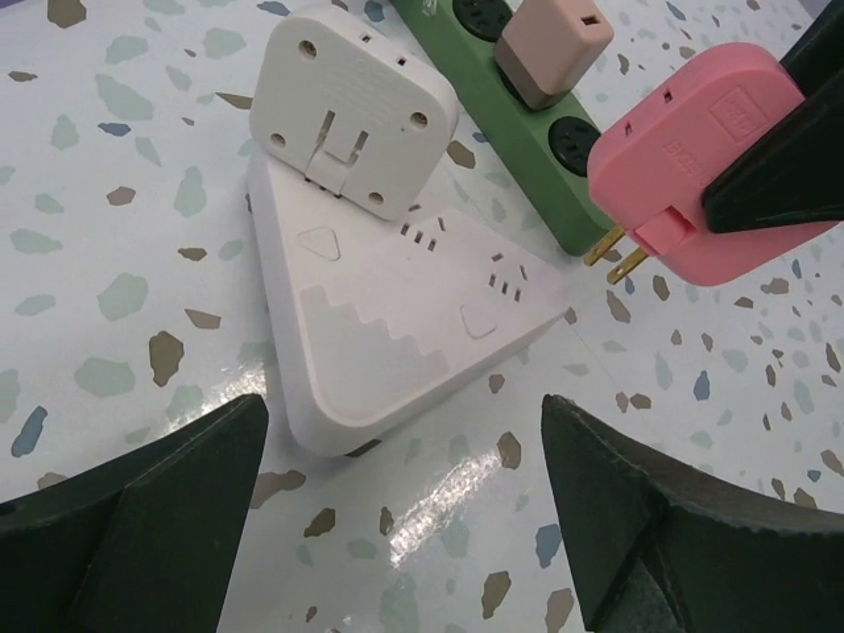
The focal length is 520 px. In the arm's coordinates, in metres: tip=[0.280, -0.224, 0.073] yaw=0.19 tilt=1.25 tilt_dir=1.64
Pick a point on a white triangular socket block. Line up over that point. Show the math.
White triangular socket block: pixel (396, 317)
Where the gripper would land: (386, 416)
Offset right in the image ≈ 0.004 m
Offset up in the image ≈ 0.037 m
Image right, in the arm's axes = (cos(yaw), sin(yaw)) = (cos(0.19), sin(0.19)) = (0.982, 0.189)
Image up, in the arm's axes = (-sin(yaw), cos(yaw)) = (-0.189, 0.982)
Move = offset right × image right + offset up × image up = 0.004 × (0.982, 0.189) + 0.037 × (-0.189, 0.982) = (-0.003, 0.037) m
Target = tip + move = (0.280, -0.224) + (-0.003, 0.037) = (0.277, -0.187) m
Length of the move = √((-0.003)² + 0.037²) = 0.037 m
Lined up before the move (within 0.02 m)? 0.037 ≥ 0.02, so no
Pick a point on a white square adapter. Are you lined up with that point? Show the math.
White square adapter: pixel (354, 112)
Where the gripper would land: (386, 416)
Offset right in the image ≈ -0.022 m
Offset up in the image ≈ 0.093 m
Image right, in the arm's axes = (cos(yaw), sin(yaw)) = (cos(0.19), sin(0.19)) = (0.982, 0.189)
Image up, in the arm's axes = (-sin(yaw), cos(yaw)) = (-0.189, 0.982)
Move = offset right × image right + offset up × image up = -0.022 × (0.982, 0.189) + 0.093 × (-0.189, 0.982) = (-0.039, 0.087) m
Target = tip + move = (0.280, -0.224) + (-0.039, 0.087) = (0.241, -0.137) m
Length of the move = √((-0.039)² + 0.087²) = 0.095 m
Lined up (within 0.02 m)? 0.095 ≥ 0.02, so no
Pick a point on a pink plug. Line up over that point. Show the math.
Pink plug: pixel (699, 172)
Where the gripper would land: (386, 416)
Offset right in the image ≈ 0.067 m
Offset up in the image ≈ 0.058 m
Image right, in the arm's axes = (cos(yaw), sin(yaw)) = (cos(0.19), sin(0.19)) = (0.982, 0.189)
Image up, in the arm's axes = (-sin(yaw), cos(yaw)) = (-0.189, 0.982)
Move = offset right × image right + offset up × image up = 0.067 × (0.982, 0.189) + 0.058 × (-0.189, 0.982) = (0.055, 0.070) m
Target = tip + move = (0.280, -0.224) + (0.055, 0.070) = (0.335, -0.154) m
Length of the move = √(0.055² + 0.070²) = 0.089 m
Lined up before the move (within 0.02 m)? 0.089 ≥ 0.02, so no
